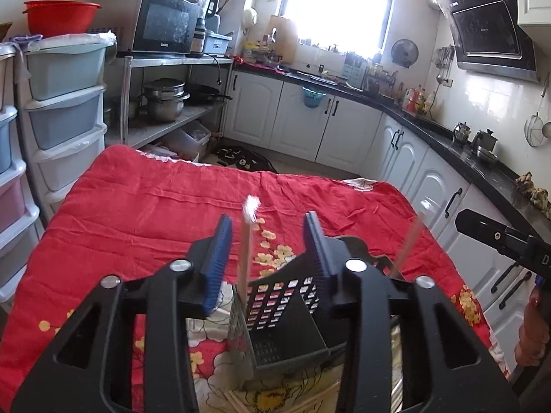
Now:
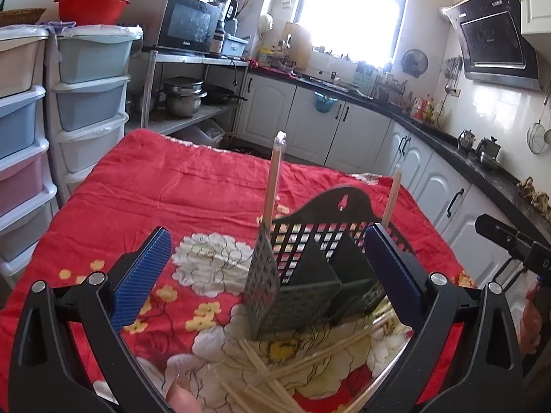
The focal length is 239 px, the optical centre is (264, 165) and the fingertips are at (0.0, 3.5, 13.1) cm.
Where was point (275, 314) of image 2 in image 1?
[259, 372]
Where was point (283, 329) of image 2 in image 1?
[271, 377]
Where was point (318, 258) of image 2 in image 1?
[302, 314]
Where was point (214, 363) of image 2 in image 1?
out of view
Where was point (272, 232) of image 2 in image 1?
[249, 294]
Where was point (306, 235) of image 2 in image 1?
[291, 290]
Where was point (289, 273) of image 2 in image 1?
[272, 324]
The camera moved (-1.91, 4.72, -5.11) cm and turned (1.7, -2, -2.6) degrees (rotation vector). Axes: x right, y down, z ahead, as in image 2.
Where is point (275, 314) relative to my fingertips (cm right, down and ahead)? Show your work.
Match in image 1: (259, 372)
Lens distortion: too large to triangulate
Estimated depth ≈ 18.9 cm
Right of the camera ≈ 1.1 cm
Down from the camera ≈ 13.7 cm
From the fingertips = (right, down, depth) - fingertips = (1.1, 13.7, 18.9) - (0.0, 3.5, 13.1) = (1.1, 10.2, 5.8) cm
Would closing now pinch that exact spot? no
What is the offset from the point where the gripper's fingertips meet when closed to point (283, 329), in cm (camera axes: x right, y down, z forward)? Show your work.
Match in image 1: (271, 377)
Lens distortion: too large to triangulate
Estimated depth ≈ 21.2 cm
Right of the camera ≈ 2.1 cm
Down from the camera ≈ 17.6 cm
From the fingertips = (right, down, depth) - fingertips = (2.1, 17.6, 21.2) - (0.0, 3.5, 13.1) = (2.1, 14.1, 8.1) cm
Would closing now pinch that exact spot? no
